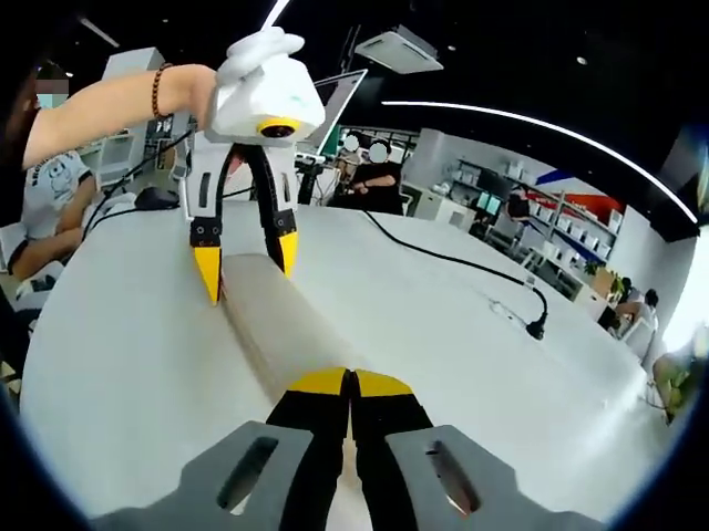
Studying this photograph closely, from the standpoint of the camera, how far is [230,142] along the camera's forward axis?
13.8 cm

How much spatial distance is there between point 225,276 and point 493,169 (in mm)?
5298

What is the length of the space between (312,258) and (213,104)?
228 millimetres

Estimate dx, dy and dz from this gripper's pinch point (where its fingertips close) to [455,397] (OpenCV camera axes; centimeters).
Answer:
(7.5, 5.5, 2.9)

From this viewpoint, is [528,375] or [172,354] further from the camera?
[528,375]

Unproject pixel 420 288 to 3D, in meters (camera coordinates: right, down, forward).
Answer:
(0.097, 0.033, 0.319)

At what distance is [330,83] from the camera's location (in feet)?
1.631

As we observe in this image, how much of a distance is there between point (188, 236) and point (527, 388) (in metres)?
0.458

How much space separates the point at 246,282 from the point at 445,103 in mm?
4551

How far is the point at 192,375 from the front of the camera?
11.3 centimetres

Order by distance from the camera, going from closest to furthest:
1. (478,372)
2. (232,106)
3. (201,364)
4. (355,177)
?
(232,106) → (201,364) → (478,372) → (355,177)

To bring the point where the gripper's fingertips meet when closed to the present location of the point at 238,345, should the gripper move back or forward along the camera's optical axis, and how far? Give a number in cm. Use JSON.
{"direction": "forward", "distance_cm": 2.3}

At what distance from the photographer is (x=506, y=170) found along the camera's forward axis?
3778mm

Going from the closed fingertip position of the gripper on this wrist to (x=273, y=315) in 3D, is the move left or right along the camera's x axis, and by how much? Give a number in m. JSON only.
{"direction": "left", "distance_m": 0.065}

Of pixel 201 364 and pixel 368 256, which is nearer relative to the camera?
pixel 201 364

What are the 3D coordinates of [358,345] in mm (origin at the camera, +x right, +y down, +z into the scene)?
(6, 69, 190)

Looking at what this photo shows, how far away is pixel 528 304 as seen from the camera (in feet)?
1.296

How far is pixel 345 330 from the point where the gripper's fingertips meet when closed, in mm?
77

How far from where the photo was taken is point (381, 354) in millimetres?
187

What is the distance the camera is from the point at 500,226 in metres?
3.533

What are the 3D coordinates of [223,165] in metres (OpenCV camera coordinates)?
(-0.095, -0.074, 0.143)

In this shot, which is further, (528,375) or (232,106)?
(528,375)

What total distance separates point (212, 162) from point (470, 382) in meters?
0.281

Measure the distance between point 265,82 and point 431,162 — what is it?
552.1 cm

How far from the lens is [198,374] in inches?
4.57

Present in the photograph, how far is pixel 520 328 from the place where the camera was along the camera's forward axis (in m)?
0.292

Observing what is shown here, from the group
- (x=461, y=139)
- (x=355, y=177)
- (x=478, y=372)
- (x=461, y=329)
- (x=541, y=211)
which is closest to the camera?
(x=478, y=372)
